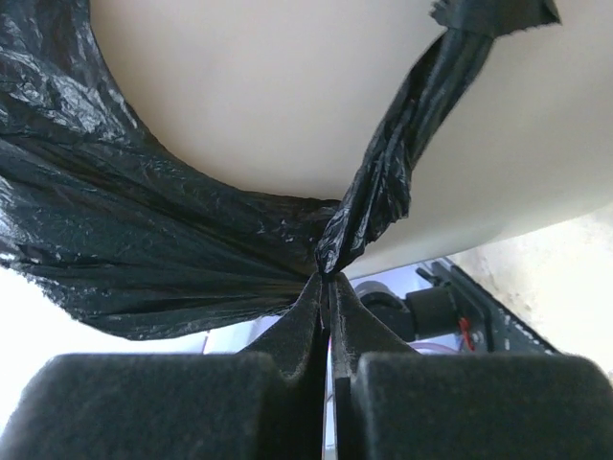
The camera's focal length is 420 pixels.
Operator: Nearer to camera: pixel (603, 291), or pixel (399, 322)?
Robot: pixel (603, 291)
Operator: Checking: how far is pixel (227, 265) from my camera right now?
Robot: 12.7 cm
Operator: Hey, which is nearer the camera, pixel (187, 197) or pixel (364, 335)?
Robot: pixel (364, 335)
Operator: distance camera pixel (602, 300)
Robot: 23.1 cm
Operator: From where this photo was taken, how far away is pixel (102, 98)?
Robot: 11.2 cm
Operator: What's the distance between pixel (602, 300) and pixel (227, 265)?
Robot: 22.6 cm
